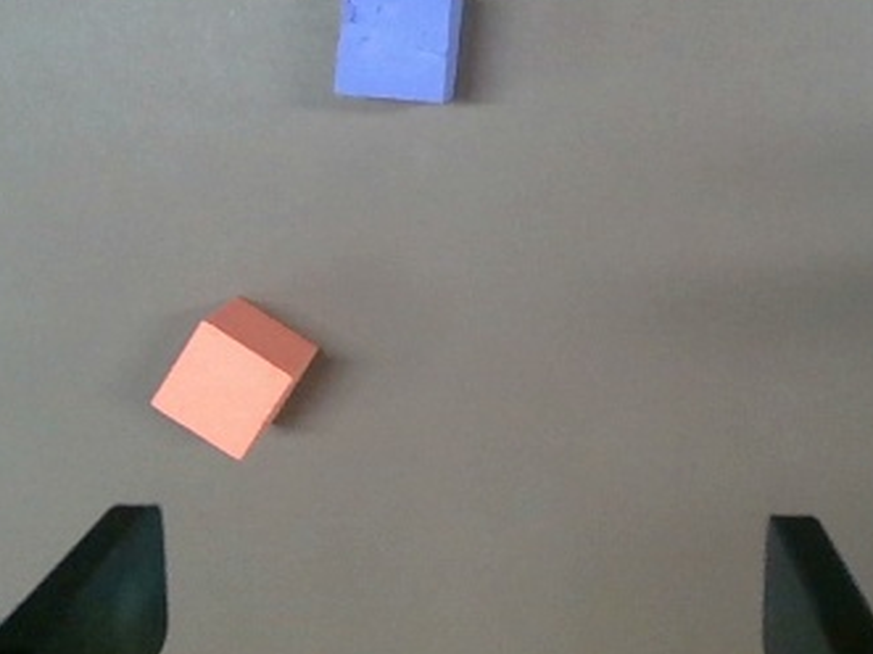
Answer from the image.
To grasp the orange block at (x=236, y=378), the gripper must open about 0.063 metres.
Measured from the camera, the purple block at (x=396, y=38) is 0.544 metres away.
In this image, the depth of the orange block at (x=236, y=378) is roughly 0.567 metres.
